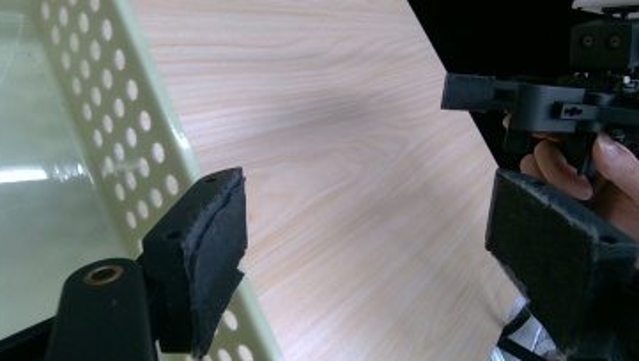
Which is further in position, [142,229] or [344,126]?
[344,126]

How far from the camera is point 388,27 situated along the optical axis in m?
0.52

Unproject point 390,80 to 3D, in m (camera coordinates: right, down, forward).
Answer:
(0.087, -0.123, 0.464)

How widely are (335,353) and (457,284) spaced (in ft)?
0.61

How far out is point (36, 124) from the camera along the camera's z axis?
0.658 ft

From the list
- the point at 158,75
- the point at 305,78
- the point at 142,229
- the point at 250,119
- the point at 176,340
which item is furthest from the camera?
the point at 305,78

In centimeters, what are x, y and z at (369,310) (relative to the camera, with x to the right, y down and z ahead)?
(3.9, 10.2, 30.4)

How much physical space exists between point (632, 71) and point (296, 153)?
0.24 metres

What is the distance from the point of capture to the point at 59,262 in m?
0.19

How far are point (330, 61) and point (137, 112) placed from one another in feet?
0.86

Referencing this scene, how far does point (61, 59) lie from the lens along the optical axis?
205mm

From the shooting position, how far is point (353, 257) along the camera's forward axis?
314 millimetres

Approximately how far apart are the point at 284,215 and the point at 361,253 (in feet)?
0.27

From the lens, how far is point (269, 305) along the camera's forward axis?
25.1cm

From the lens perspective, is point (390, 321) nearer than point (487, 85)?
No

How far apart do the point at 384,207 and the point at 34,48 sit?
28.4 centimetres

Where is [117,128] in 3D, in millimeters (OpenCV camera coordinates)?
(-95, -25, 183)

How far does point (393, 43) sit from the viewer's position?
1.665 feet

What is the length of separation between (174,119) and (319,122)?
0.20 m

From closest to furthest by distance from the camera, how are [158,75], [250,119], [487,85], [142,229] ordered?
[158,75], [142,229], [487,85], [250,119]

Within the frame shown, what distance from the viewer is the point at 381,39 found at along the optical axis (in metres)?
0.49

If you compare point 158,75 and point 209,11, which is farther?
point 209,11

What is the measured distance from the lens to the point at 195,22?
297mm
